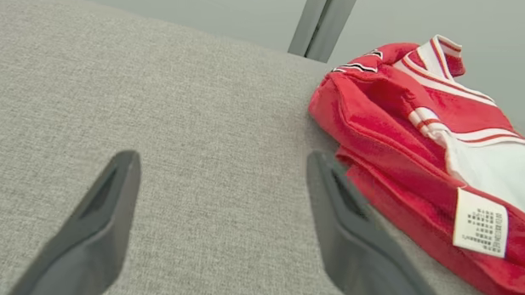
Prompt: For the log: distance between the white label at (481, 222) and the garment at (436, 154)? Use centimetres. A rough figure will do.
Response: Approximately 5 centimetres

Prompt: Would you mind estimating how wide the white label at (481, 222) is? Use centimetres. A rough figure will do.
Response: Approximately 3 centimetres

Prompt: Need depth of the white label at (481, 222) from the camera. Use centimetres. A rough figure will do.
Response: Approximately 21 centimetres

